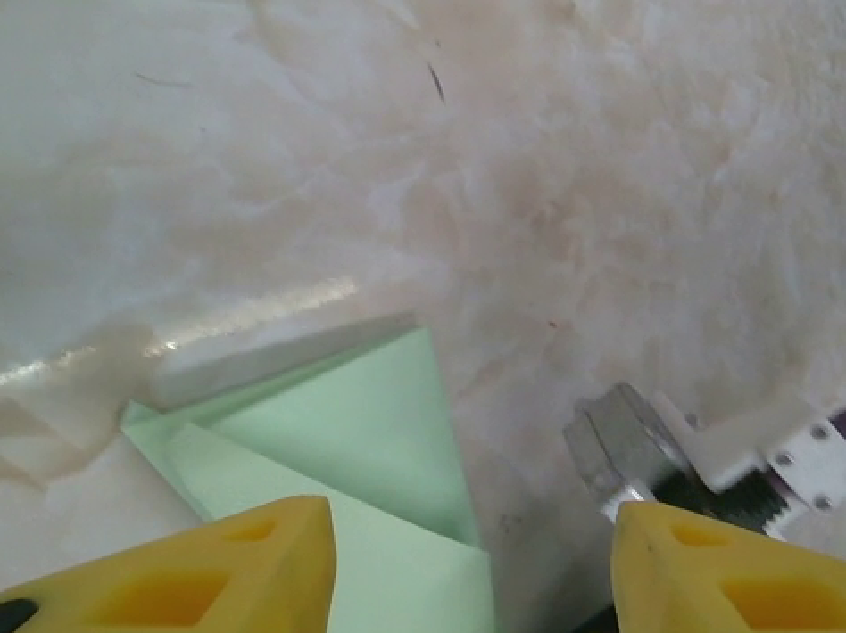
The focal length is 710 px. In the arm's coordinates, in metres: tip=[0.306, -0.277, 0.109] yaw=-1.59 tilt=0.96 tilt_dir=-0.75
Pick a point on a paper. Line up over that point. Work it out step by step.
Paper: at (352, 430)
Where the gripper would land: (192, 483)
Offset right in the picture ≈ 0.042 m
Offset up in the picture ≈ 0.012 m
Picture right, in the arm's axes = (cos(yaw), sin(yaw)) = (cos(-1.59), sin(-1.59)) = (-0.019, -1.000)
Picture up, in the arm's axes = (-sin(yaw), cos(yaw)) = (1.000, -0.019)
Move = offset right × picture right + offset up × picture up = 0.042 × (-0.019, -1.000) + 0.012 × (1.000, -0.019) = (0.011, -0.042) m
Target = tip + move = (0.306, -0.277) + (0.011, -0.042) = (0.317, -0.319) m
Distance to move = √(0.011² + (-0.042)²) = 0.043 m
Lined up to begin with (within 0.02 m)? 0.043 ≥ 0.02, so no
